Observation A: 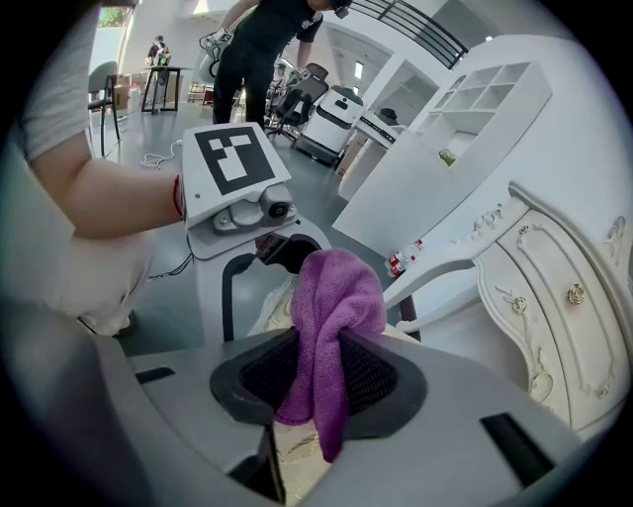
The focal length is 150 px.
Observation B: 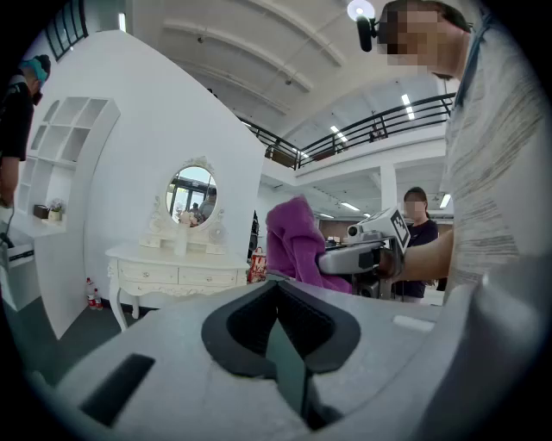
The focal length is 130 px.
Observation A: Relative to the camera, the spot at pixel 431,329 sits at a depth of 59.9 centimeters.
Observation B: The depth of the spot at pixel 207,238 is 107.5 centimeters.
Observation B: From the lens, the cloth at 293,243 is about 13.7 centimeters away.
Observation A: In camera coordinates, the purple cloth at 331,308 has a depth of 11.0 centimeters.
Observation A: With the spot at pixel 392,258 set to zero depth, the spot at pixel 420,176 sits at -36.1 centimeters.
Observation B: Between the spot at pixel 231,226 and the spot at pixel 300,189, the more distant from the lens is the spot at pixel 300,189.
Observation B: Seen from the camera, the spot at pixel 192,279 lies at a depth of 72.2 centimeters.
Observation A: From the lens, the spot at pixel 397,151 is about 64.1 centimeters away.
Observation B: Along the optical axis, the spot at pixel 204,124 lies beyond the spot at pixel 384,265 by 90.3 centimeters.
